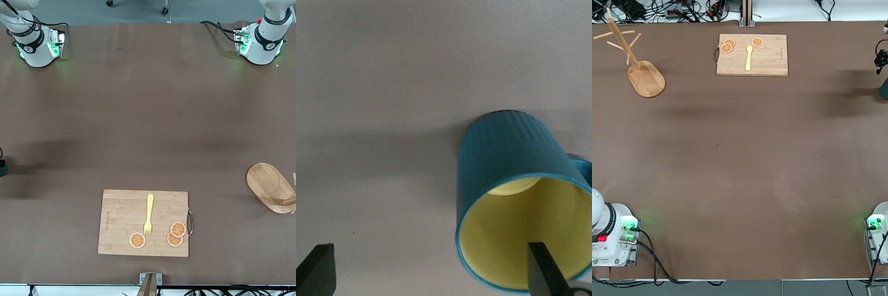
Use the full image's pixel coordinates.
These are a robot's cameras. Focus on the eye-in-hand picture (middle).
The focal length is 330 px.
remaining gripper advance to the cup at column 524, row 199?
Estimated 9.3 centimeters.

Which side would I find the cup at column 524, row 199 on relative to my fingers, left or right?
Easy: right.

